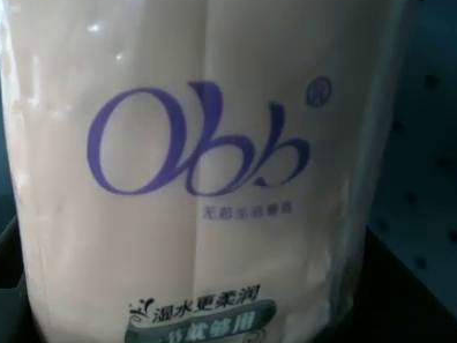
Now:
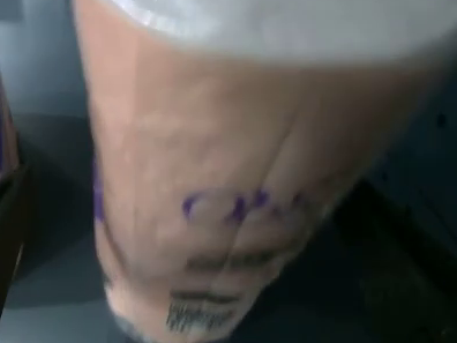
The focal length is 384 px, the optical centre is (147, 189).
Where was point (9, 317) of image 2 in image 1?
out of view
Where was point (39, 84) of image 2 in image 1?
out of view
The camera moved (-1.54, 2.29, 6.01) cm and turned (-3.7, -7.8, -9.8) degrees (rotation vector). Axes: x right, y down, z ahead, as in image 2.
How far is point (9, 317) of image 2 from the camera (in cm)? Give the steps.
Same point in image 1: out of view, so can't triangulate
Estimated depth ≈ 20.3 cm
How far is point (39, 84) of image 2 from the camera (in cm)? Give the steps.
Same point in image 1: out of view, so can't triangulate
Estimated depth ≈ 32.8 cm
